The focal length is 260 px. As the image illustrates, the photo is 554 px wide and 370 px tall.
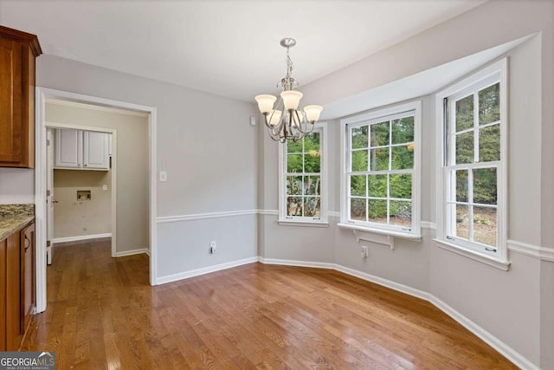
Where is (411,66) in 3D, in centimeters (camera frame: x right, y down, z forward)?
(119, -105, 232)

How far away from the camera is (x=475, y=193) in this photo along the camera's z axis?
230cm

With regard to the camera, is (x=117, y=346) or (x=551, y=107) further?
(x=117, y=346)

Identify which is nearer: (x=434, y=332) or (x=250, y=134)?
(x=434, y=332)

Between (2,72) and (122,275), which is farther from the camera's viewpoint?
(122,275)

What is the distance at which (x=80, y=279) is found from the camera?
3373 mm

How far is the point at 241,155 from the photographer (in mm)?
3969

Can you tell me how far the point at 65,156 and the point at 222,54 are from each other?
4.41m

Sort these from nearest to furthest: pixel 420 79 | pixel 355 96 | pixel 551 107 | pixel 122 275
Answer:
pixel 551 107
pixel 420 79
pixel 355 96
pixel 122 275

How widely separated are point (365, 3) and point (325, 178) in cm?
223

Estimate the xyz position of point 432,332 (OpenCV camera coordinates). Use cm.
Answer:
(129, 122, 218)

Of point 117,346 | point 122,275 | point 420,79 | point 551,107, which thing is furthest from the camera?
point 122,275

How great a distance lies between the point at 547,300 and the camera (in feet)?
5.42

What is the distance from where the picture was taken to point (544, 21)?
1645 millimetres

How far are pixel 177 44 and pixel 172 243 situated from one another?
89.4 inches

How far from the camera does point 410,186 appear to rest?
3.00 m

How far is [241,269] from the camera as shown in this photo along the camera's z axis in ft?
12.3

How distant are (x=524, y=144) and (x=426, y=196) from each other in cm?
110

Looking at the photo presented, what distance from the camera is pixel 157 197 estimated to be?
10.6ft

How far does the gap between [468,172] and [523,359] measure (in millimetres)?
1405

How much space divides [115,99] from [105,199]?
378 cm

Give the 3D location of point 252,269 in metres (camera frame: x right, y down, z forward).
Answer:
(-0.35, 1.20, 3.78)

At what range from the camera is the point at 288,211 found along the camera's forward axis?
13.1 feet
